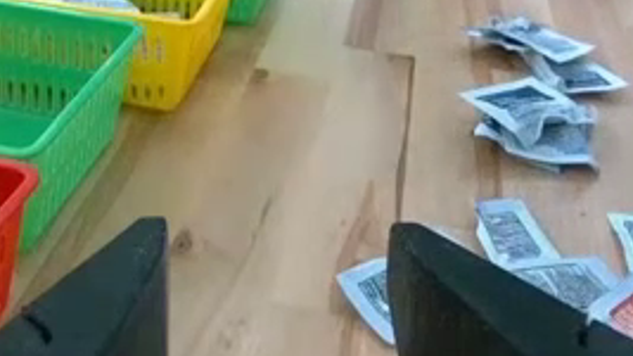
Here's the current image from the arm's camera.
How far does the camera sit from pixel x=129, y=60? approx. 0.330 meters
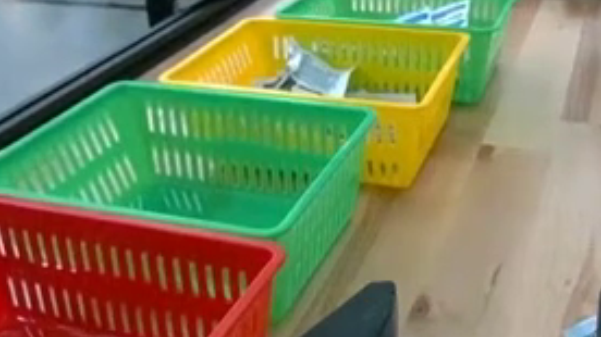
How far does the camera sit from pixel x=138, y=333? approx. 0.308 meters
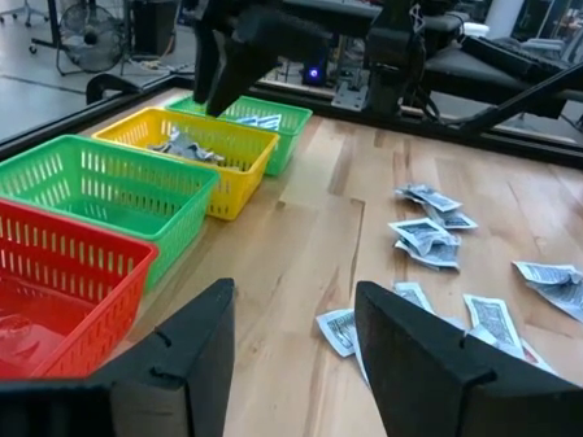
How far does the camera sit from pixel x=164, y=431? approx. 0.048 meters
